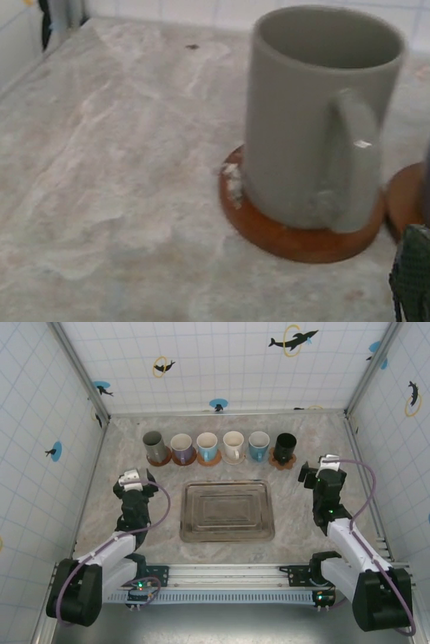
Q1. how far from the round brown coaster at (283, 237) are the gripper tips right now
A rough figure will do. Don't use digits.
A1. twenty centimetres

